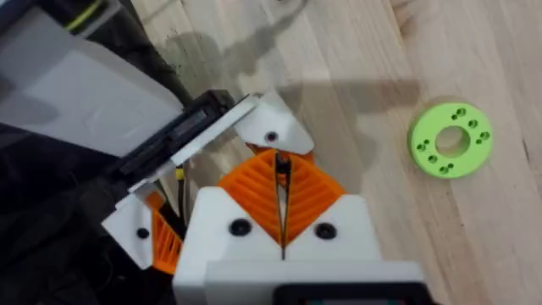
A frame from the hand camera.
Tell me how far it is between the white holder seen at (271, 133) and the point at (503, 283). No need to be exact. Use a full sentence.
From the white holder seen at (271, 133) to the point at (503, 283) it is 39cm.

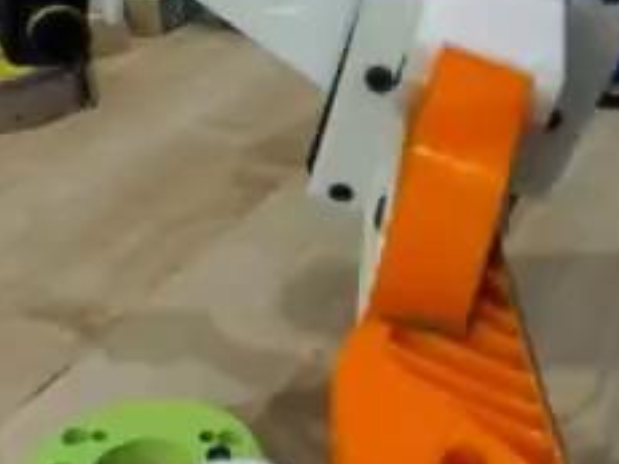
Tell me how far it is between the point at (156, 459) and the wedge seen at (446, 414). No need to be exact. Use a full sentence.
From the point at (156, 459) to the wedge seen at (446, 414) it is 23cm.

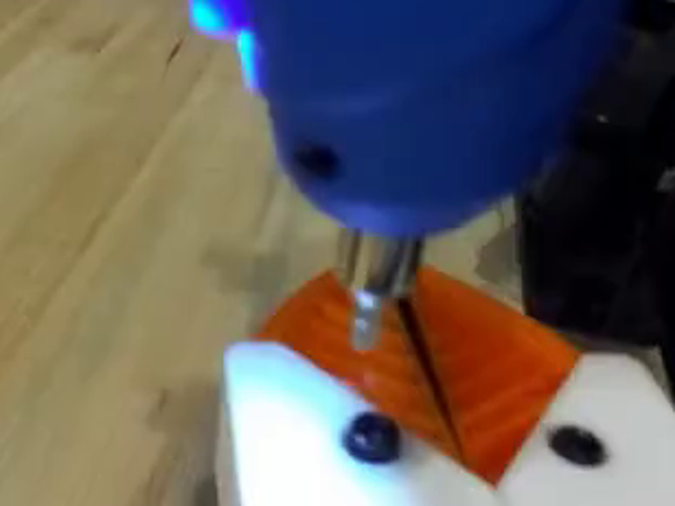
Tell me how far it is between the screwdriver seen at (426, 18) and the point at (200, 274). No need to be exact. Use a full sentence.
From the screwdriver seen at (426, 18) to the point at (200, 274) it is 37cm.

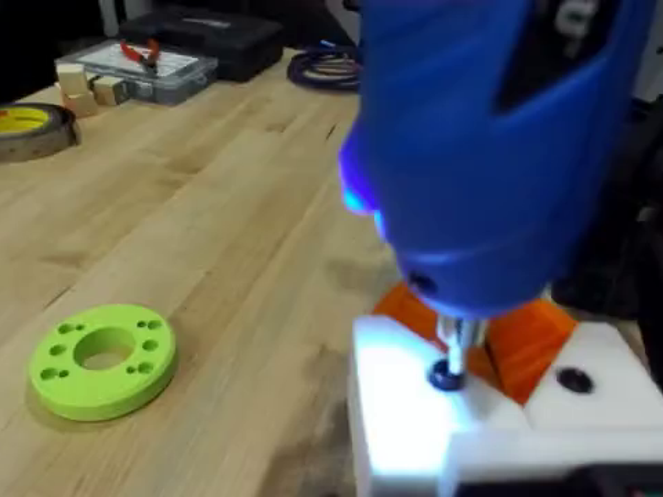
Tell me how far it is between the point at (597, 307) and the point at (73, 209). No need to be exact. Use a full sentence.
From the point at (597, 307) to the point at (73, 209) it is 49cm.

